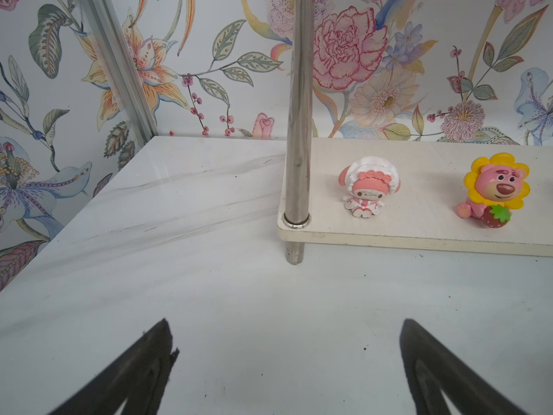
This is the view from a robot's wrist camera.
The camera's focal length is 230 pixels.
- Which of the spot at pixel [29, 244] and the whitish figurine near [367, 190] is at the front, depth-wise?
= whitish figurine near [367, 190]
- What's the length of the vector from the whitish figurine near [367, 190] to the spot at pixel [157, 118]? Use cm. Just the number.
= 53.8
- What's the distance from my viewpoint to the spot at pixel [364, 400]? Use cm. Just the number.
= 19.4
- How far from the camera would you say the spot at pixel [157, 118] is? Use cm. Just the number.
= 56.4
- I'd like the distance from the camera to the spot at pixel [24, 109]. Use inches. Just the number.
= 13.4
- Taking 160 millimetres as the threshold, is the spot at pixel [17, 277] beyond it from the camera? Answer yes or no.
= yes
